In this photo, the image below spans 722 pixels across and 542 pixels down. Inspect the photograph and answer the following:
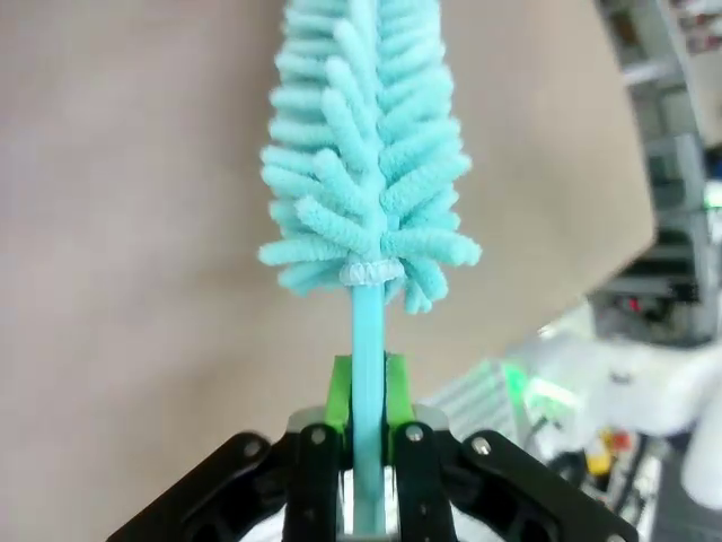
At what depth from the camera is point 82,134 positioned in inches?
8.70

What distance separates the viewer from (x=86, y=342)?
22.8cm

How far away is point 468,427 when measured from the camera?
0.551 m

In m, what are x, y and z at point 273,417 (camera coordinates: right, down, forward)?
(-0.065, 0.104, 0.288)

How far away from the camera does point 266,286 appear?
28.4 centimetres

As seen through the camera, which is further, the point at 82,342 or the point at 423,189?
the point at 82,342

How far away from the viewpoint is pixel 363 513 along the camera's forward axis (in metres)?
0.119

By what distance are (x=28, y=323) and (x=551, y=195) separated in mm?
496

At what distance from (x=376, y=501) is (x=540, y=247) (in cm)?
36.0

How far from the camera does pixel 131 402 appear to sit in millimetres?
242

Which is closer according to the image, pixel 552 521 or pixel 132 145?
pixel 552 521

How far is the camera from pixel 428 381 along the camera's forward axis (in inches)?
13.68

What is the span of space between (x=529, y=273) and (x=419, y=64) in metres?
0.329

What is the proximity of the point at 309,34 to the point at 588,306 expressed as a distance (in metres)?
0.699

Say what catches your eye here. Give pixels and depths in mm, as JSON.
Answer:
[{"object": "fluffy turquoise chenille duster", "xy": [367, 169], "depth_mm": 113}]

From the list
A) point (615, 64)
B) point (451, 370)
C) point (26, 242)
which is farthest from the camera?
point (615, 64)

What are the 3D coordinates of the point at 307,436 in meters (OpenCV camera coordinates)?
(-0.015, 0.045, 0.109)

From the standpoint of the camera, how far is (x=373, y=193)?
0.113 metres
